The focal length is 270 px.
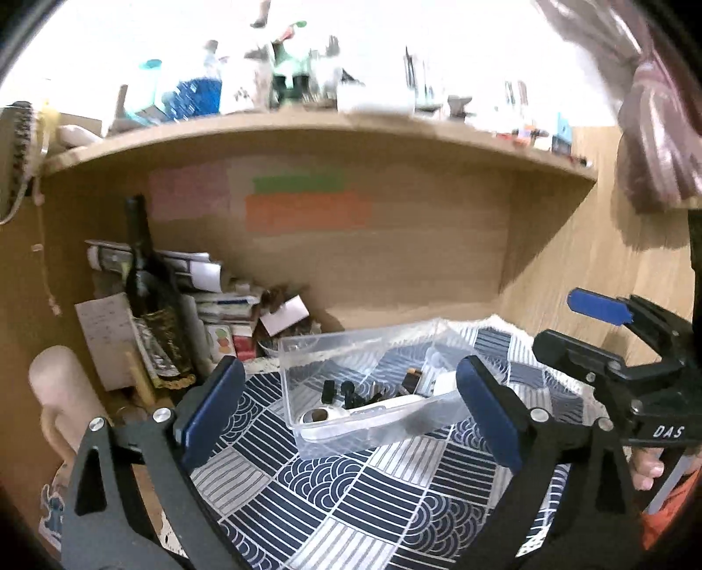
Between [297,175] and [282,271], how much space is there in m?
0.163

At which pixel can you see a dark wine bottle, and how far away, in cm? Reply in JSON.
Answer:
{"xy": [146, 290], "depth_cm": 23.9}

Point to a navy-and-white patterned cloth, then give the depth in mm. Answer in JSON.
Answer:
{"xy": [351, 495], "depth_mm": 213}

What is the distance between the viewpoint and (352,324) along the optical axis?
51.5 cm

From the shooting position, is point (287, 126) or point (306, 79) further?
point (306, 79)

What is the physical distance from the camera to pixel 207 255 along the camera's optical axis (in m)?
0.297

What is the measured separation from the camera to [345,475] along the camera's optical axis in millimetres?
234

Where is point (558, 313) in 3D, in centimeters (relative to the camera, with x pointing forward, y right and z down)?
(38.1, 37.6, 5.4)

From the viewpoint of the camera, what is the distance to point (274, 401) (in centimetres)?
33.0

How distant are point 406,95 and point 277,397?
37.7 cm

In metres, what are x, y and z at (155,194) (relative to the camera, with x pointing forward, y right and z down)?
(0.351, -0.332, -0.151)

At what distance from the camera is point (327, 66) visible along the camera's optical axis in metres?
0.258

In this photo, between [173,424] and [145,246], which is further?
[145,246]

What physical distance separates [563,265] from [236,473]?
57.3 cm

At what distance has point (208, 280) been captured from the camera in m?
0.313

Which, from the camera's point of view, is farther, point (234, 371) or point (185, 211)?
point (185, 211)

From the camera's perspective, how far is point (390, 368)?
0.413 m

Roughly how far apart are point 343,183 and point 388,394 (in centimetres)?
33.1

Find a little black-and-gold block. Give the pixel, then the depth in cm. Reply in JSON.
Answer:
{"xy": [411, 377], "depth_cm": 37.8}

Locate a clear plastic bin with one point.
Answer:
(306, 350)

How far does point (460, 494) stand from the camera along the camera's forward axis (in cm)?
20.2
